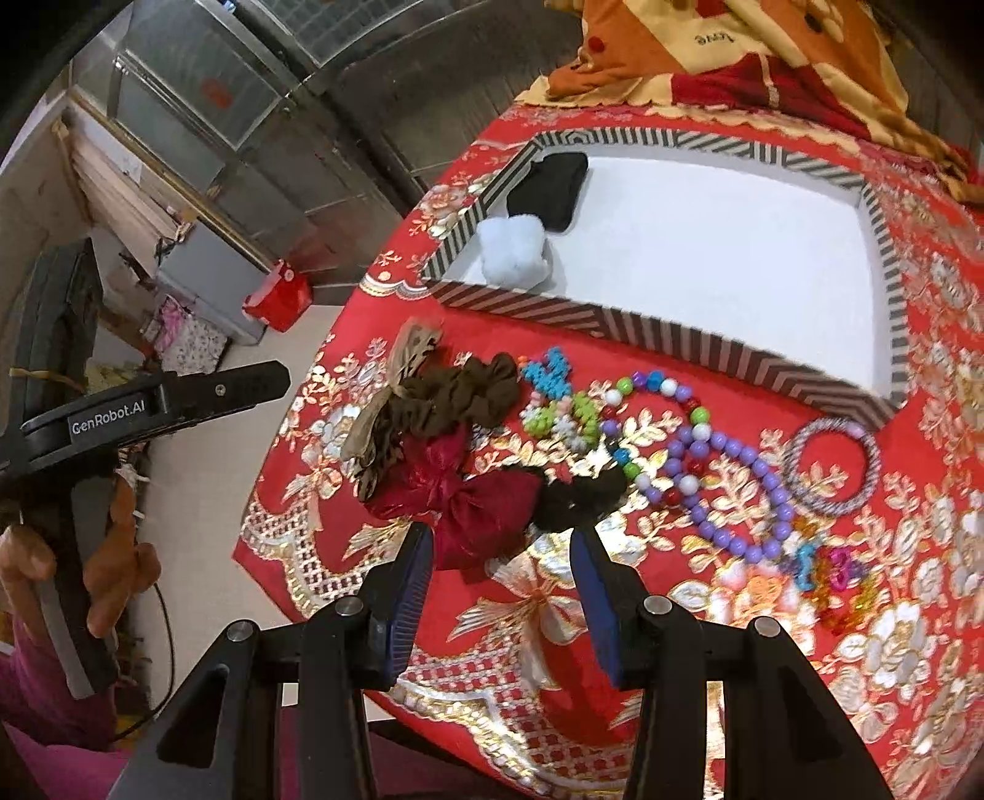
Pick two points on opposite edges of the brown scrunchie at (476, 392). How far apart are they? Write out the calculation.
Physical size ≈ 7.9 cm
Edges: (389, 407), (519, 386)
Size in the image = √((519 - 389)² + (407 - 386)²) = 132 px
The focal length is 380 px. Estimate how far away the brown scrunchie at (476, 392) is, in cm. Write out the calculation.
Depth = focal length × physical size / size in the image = 380 × 7.9 / 132 = 22.7 cm
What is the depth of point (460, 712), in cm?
17.4
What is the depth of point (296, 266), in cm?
204.4
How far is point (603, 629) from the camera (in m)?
0.080
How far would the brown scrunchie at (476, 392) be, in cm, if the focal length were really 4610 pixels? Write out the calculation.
Depth = focal length × physical size / size in the image = 4610 × 7.9 / 132 = 275.9 cm
